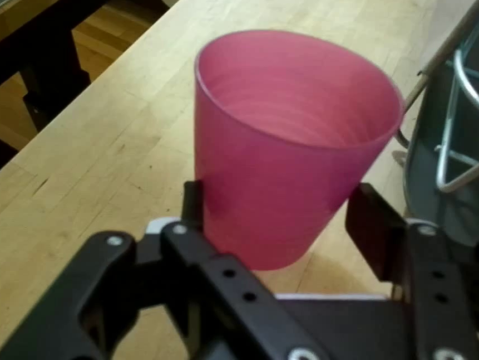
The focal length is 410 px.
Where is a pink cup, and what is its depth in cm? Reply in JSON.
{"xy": [299, 104], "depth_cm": 17.4}
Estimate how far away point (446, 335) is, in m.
0.074
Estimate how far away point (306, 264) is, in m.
0.230
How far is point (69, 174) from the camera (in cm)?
25.0
